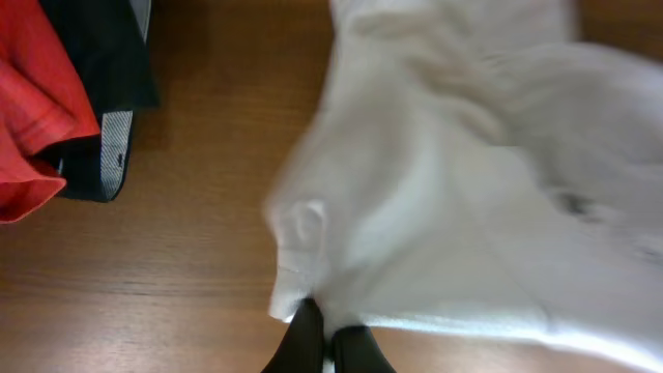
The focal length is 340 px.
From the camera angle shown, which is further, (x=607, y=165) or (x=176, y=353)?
(x=176, y=353)

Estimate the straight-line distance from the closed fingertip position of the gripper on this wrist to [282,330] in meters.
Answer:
0.26

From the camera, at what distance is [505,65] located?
0.28 metres

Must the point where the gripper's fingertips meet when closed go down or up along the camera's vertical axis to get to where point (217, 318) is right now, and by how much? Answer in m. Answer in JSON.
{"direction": "down", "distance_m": 0.094}

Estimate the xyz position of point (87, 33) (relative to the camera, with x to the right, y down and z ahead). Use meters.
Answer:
(-0.160, -0.101, 0.217)

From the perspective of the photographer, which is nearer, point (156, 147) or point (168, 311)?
point (156, 147)

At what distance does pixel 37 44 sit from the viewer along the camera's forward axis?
0.660 ft

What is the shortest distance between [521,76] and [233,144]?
0.25 meters

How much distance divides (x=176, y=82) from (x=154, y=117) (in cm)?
3.6

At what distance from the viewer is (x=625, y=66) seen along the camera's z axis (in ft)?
0.90

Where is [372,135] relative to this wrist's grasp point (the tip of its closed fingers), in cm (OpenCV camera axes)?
(3.4, -7.7, 18.3)

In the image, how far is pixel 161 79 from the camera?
0.919 ft

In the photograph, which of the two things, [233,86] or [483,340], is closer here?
[233,86]

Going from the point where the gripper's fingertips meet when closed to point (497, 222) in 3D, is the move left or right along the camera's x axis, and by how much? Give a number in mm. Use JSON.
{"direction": "right", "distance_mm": 142}

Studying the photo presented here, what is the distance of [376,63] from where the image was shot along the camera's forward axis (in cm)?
27.9

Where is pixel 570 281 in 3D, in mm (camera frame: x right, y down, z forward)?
(202, 80, 283)

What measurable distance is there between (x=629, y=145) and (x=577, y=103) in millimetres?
57

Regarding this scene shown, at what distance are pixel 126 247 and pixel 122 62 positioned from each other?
168mm

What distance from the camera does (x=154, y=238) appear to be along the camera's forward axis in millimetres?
308

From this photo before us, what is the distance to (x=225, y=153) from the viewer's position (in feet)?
0.96

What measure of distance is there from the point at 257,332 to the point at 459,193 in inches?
9.12

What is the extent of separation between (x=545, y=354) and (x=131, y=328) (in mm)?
418

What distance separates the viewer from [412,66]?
0.921ft

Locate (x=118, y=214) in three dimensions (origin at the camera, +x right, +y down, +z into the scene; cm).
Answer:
(-19.5, 2.5, 30.4)

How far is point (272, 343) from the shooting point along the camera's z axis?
332mm
